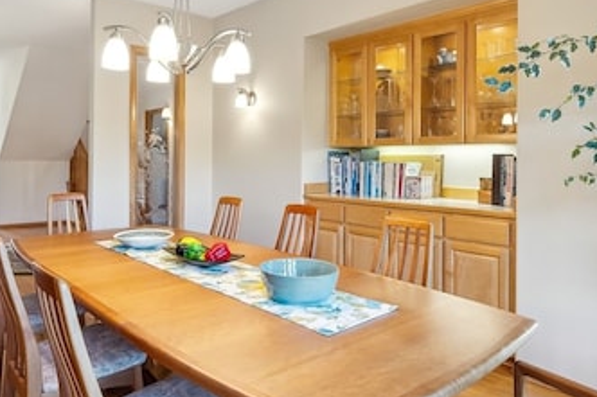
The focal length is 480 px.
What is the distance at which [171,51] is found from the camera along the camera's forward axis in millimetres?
1988

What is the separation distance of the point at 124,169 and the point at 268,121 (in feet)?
4.44

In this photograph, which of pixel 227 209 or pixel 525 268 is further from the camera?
pixel 227 209

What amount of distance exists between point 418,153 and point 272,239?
1.40 metres

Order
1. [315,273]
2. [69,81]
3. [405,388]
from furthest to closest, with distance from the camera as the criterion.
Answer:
[69,81] → [315,273] → [405,388]

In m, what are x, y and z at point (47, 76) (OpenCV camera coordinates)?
(-3.43, -1.68, 6.22)

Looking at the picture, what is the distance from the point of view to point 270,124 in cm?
418

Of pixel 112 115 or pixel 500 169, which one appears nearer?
pixel 500 169

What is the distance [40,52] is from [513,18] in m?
5.52

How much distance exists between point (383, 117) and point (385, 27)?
67 cm

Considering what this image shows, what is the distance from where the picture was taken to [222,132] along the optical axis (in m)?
4.67

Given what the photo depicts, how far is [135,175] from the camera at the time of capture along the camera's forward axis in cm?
430

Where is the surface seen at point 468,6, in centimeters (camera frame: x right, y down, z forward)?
(108, -125, 312)

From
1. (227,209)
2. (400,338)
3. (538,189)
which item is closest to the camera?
(400,338)

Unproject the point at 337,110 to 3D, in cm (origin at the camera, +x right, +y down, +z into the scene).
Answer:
(31, -75, 402)

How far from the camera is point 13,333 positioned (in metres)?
1.75

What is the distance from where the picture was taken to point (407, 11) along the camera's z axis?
326cm

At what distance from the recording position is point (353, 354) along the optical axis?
4.02ft

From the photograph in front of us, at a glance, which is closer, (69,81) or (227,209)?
(227,209)

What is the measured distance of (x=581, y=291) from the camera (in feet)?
8.48

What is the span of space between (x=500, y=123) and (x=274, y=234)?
1.99m

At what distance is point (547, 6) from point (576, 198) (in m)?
1.01

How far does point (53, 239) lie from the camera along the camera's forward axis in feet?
8.48
